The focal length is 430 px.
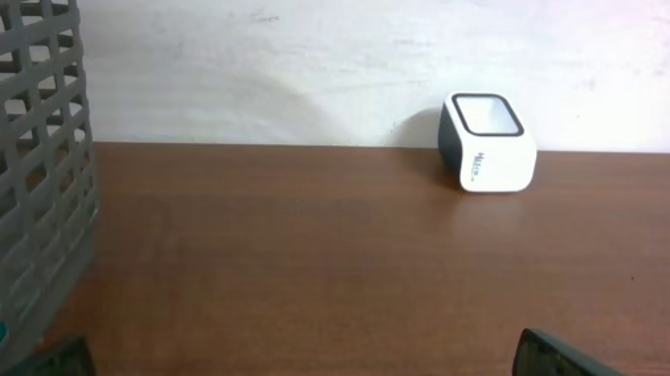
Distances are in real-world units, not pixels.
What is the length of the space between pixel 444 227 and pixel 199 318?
26.5cm

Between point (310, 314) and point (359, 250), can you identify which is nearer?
point (310, 314)

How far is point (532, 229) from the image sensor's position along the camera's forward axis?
1.528 ft

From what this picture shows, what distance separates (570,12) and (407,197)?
1.065 feet

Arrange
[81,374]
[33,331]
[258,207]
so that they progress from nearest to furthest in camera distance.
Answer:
[81,374]
[33,331]
[258,207]

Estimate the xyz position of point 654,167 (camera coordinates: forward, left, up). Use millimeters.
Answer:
(630, -448, 28)

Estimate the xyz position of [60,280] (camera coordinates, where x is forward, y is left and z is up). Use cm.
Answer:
(31.6, 21.3, -7.1)

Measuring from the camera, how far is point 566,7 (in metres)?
0.568

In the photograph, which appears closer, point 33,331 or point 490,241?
point 33,331

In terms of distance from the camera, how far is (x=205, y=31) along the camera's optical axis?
0.553 metres

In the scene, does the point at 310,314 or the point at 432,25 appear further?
the point at 432,25

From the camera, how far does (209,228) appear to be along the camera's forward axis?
43.0 centimetres

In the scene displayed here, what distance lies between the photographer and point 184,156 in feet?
1.882

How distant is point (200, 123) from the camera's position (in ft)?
2.012

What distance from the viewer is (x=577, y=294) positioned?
1.245 feet

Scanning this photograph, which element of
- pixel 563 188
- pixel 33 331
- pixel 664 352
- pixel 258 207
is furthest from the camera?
pixel 563 188

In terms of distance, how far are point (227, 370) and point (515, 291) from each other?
0.819 ft

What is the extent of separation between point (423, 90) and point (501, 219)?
22.1 cm

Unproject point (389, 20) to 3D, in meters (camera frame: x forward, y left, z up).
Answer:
(0.562, -0.069, 0.214)

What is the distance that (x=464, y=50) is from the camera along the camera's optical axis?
23.13 inches

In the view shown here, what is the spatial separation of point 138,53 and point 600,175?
63.9 centimetres

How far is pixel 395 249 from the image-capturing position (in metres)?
0.421

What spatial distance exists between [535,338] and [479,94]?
530 millimetres
